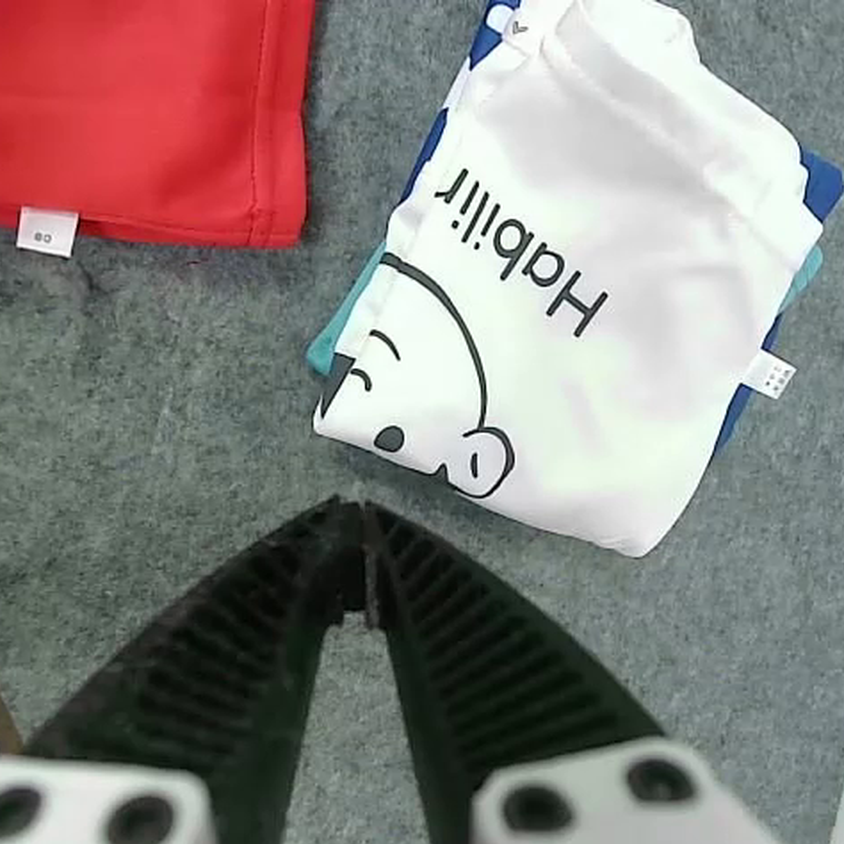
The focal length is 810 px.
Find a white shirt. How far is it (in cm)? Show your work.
Position in the image: (643, 161)
Opposite edges: (477, 500), (704, 64)
Span in the image = √((704 - 477)² + (500 - 64)²) = 492 px
True span ≈ 15.9 cm
Depth = focal length × true span / span in the image = 810 × 15.9 / 492 = 26.2 cm
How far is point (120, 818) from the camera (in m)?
0.071
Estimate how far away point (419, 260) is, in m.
0.262
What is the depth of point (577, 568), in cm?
36.2
